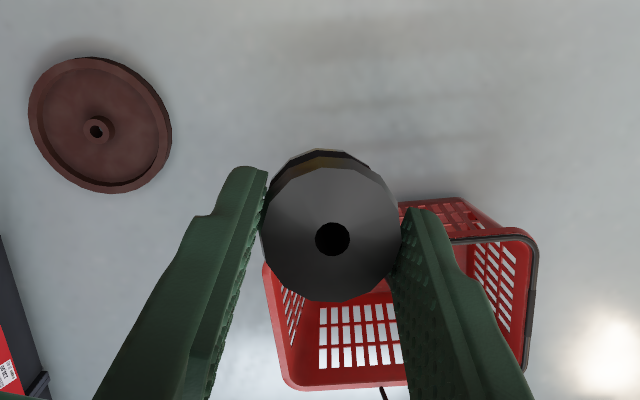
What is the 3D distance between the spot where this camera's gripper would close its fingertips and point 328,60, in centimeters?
68.4

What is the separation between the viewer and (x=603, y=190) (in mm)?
871

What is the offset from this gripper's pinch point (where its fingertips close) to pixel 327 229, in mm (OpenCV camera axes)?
(-1, 9, 4)

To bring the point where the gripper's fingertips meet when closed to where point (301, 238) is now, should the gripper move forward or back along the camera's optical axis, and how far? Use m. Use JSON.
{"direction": "back", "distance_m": 0.025}

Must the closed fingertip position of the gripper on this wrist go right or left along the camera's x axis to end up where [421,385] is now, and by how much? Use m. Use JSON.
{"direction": "right", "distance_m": 0.018}

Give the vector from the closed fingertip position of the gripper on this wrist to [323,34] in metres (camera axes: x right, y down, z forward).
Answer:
(0.003, -0.290, 0.619)

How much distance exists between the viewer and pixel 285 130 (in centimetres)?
83.8

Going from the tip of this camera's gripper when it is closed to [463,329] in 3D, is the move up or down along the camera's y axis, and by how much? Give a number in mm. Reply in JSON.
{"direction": "down", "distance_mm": 25}

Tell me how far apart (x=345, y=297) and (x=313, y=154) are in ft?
0.17

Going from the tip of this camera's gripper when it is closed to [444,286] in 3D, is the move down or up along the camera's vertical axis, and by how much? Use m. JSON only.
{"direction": "down", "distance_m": 0.019}

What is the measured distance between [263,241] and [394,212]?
0.04 meters

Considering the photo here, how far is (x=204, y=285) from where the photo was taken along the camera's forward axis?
0.08 meters

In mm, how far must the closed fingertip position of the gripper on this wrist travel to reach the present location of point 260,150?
726

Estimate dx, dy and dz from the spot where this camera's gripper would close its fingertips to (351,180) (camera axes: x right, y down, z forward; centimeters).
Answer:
(0.5, -0.6, -2.6)

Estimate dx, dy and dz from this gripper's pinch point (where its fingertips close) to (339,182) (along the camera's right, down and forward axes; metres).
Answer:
(0.002, -0.005, -0.026)

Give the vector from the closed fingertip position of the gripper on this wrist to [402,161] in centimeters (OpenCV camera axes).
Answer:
(15.8, -7.6, 71.1)

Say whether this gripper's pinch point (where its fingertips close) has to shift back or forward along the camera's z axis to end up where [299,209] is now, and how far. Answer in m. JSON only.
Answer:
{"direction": "back", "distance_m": 0.026}

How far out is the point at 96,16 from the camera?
763mm

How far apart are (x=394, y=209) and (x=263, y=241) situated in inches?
1.49

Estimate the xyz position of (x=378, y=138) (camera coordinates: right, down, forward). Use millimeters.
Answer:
(112, -118, 839)
